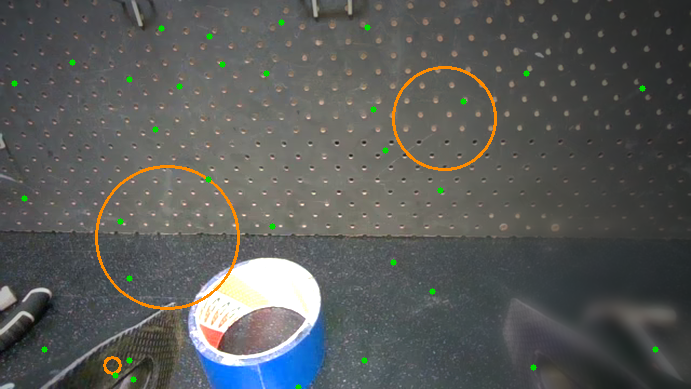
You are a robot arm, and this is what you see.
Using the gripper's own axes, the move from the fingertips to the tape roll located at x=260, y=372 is 49 mm to the left, 112 mm down and 58 mm forward.
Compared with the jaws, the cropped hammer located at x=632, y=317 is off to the right.
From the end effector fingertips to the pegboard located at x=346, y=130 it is 249 mm.
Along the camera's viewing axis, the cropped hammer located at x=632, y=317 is 265 mm out.
